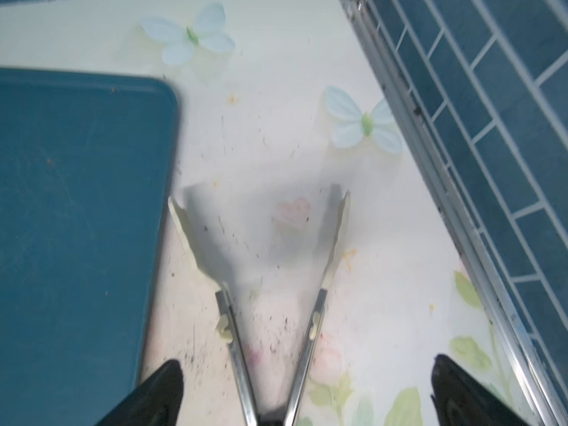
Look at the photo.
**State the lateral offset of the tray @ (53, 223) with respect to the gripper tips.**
Just about 22.4 centimetres left.

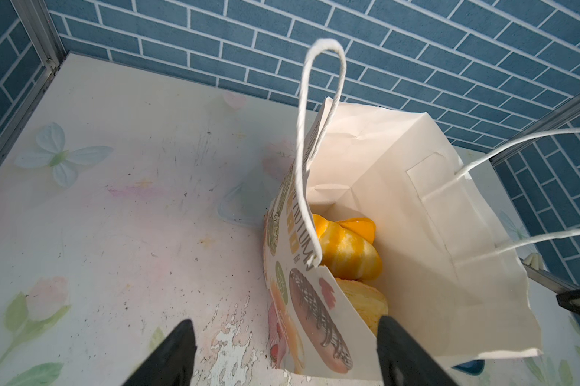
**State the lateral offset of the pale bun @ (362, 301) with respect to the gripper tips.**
Just about 6.9 centimetres right.

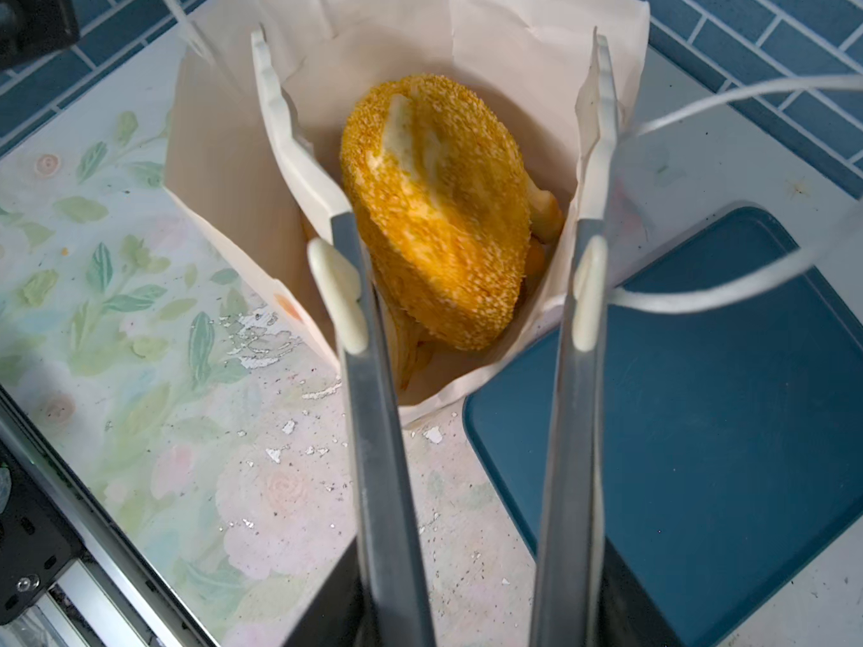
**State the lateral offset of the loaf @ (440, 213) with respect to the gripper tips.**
Just about 1.1 centimetres left.

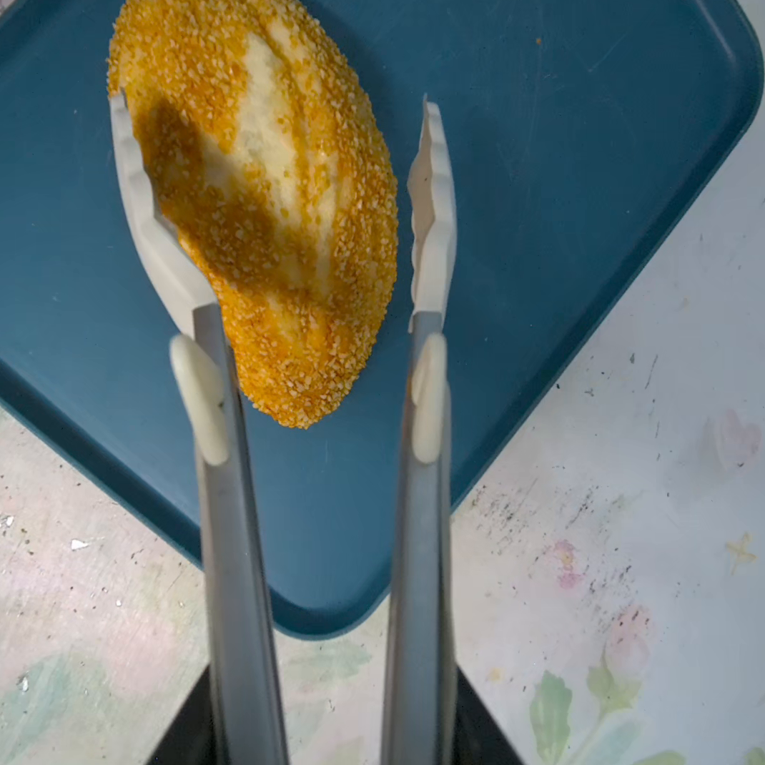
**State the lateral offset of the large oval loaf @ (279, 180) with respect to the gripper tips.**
Just about 1.3 centimetres left.

